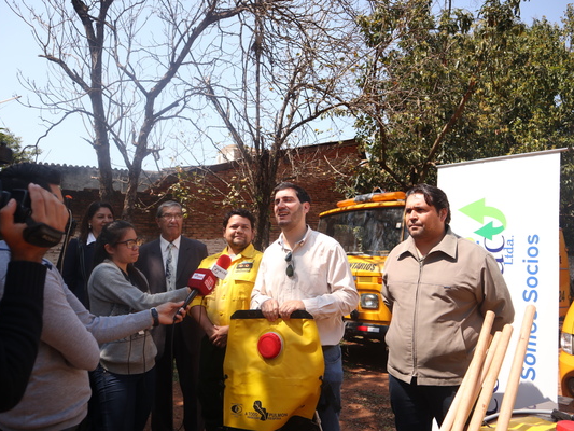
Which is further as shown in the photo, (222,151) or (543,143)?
(543,143)

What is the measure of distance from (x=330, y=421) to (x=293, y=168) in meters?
6.02

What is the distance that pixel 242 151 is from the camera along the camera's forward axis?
25.3 feet

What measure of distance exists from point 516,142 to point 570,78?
3902 mm

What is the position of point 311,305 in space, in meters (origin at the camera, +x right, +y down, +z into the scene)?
(0.15, 0.55, 2.96)

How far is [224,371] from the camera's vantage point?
9.48ft

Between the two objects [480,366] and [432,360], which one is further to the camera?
[432,360]

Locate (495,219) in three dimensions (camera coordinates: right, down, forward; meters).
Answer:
(1.93, 0.03, 4.45)

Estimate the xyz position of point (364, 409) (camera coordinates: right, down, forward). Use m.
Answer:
(0.88, 2.21, 5.50)

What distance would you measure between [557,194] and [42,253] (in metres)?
4.04

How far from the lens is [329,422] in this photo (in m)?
2.98

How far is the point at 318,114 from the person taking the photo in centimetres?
771

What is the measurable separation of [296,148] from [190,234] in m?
6.87

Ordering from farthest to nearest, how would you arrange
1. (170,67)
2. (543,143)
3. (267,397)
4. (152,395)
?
(543,143) → (170,67) → (152,395) → (267,397)

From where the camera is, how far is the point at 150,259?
454 centimetres

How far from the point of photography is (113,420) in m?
2.86

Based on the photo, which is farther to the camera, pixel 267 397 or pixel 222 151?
pixel 222 151

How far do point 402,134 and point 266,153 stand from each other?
3130 mm

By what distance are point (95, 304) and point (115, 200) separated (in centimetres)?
1065

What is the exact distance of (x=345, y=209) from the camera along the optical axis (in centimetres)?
841

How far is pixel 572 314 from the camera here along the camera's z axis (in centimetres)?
434

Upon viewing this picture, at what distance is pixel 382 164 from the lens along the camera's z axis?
34.6ft

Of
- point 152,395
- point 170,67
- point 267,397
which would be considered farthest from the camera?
point 170,67
